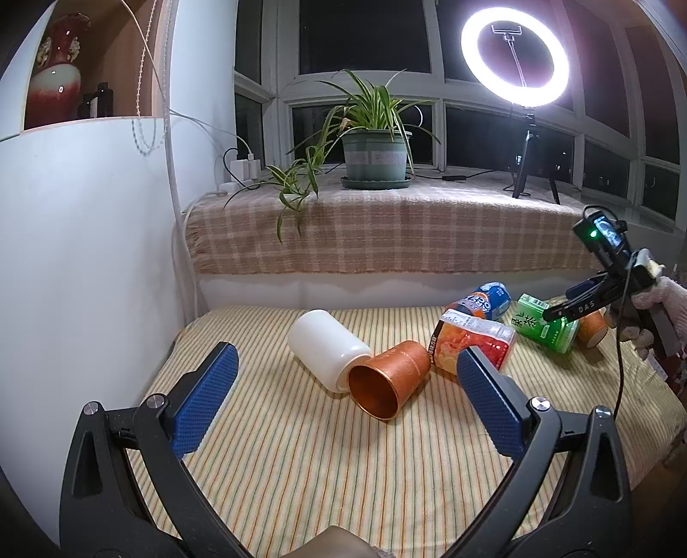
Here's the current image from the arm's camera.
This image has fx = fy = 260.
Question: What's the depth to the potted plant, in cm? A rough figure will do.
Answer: about 45 cm

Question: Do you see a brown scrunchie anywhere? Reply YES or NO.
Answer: NO

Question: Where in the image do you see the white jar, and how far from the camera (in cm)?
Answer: (326, 348), 29 cm

